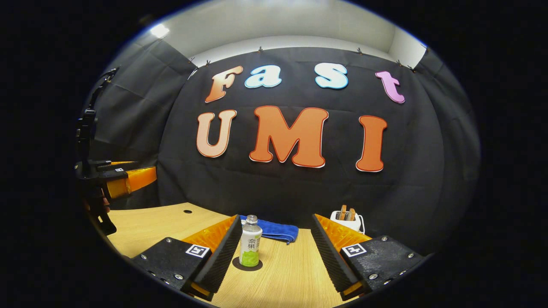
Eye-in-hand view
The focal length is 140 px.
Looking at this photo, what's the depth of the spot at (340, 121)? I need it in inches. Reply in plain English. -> Maybe 20.0 in.
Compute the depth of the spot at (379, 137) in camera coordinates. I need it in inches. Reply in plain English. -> I'd say 17.8 in.
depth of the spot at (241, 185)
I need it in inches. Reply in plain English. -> It's about 24.1 in away.
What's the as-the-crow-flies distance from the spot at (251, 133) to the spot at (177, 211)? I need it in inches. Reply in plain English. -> I'd say 24.6 in.
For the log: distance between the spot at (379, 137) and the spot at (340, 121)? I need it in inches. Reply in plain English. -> ~7.7 in
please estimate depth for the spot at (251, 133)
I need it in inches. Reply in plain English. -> 24.0 in from the camera.
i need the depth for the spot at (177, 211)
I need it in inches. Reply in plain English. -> 21.6 in.
